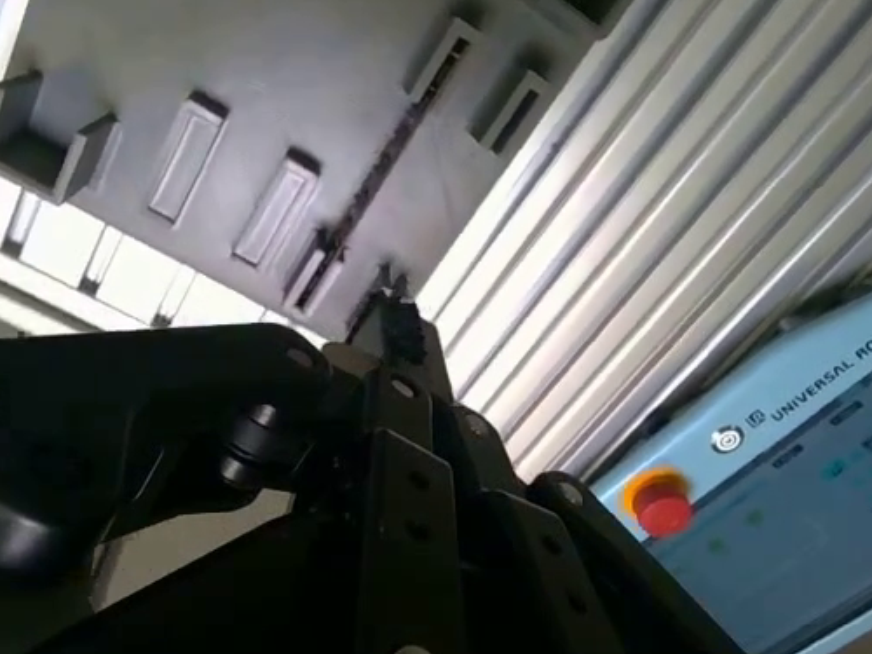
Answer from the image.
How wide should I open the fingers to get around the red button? 2.8 cm
